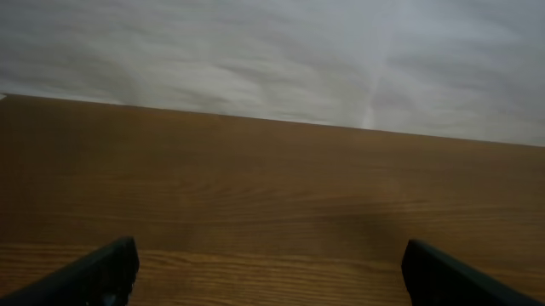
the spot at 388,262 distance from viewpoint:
31.7 cm
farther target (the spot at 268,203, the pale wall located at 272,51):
the pale wall located at 272,51
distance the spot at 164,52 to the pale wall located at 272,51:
22.3 cm
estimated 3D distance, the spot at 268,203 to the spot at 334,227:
9.2 cm
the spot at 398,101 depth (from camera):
62.5 cm
